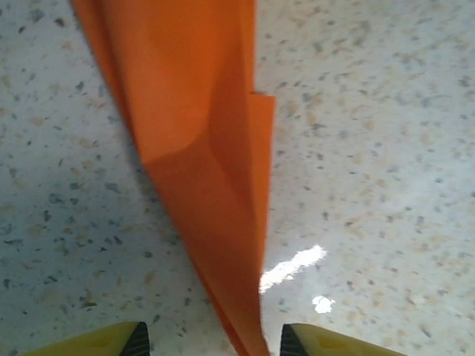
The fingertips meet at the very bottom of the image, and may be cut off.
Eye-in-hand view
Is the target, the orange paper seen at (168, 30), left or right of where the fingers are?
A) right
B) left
B) left
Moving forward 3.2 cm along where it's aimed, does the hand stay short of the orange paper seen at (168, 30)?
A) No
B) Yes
B) Yes
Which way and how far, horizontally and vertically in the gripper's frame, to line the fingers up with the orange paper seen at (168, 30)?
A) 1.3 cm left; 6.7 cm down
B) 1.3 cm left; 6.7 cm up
B) 1.3 cm left; 6.7 cm up
